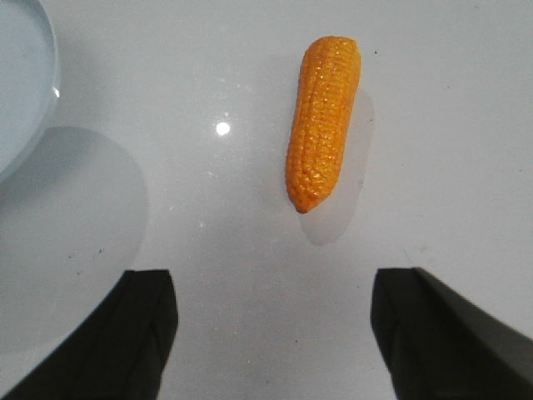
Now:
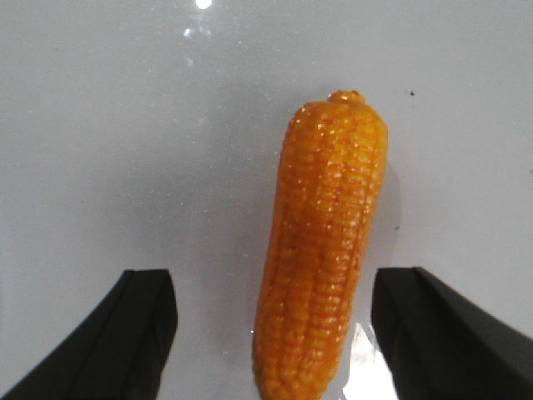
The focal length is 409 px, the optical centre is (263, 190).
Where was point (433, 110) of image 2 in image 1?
[389, 60]
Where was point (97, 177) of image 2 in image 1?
[188, 103]
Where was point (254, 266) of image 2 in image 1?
[284, 146]
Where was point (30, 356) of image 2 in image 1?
[138, 204]
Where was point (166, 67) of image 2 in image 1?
[232, 47]
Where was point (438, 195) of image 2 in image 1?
[395, 102]
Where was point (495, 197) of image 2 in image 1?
[429, 101]
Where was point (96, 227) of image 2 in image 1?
[186, 130]
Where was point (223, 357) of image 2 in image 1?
[265, 198]
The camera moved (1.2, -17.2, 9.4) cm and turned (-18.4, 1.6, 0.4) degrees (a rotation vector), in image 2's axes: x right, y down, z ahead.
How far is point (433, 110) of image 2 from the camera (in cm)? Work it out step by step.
Same point in image 1: (389, 60)
Lens distortion: small
Corrected for the turn = (389, 60) rotated by (18.4, -1.6, -0.4) degrees = (396, -106)
Parallax in y = -106 - 110 = -216 px
Pixels from centre = -106 - 190 = -296 px
Depth = (focal length * move down - pixels from centre * move ahead) / parallax = (409 * (-17.2) - (-296) * 9.4) / (-216) = (-7034.8 - (-2782.4)) / (-216) = -4252.4 / (-216) = 19.7 cm
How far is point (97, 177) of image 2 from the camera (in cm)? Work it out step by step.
Same point in image 1: (188, 103)
Lens distortion: small
Corrected for the turn = (188, 103) rotated by (18.4, -1.6, -0.4) degrees = (164, -50)
Parallax in y = -50 - 177 = -227 px
Pixels from centre = -50 - 190 = -240 px
Depth = (focal length * move down - pixels from centre * move ahead) / parallax = (409 * (-17.2) - (-240) * 9.4) / (-227) = (-7034.8 - (-2256)) / (-227) = -4778.8 / (-227) = 21.1 cm
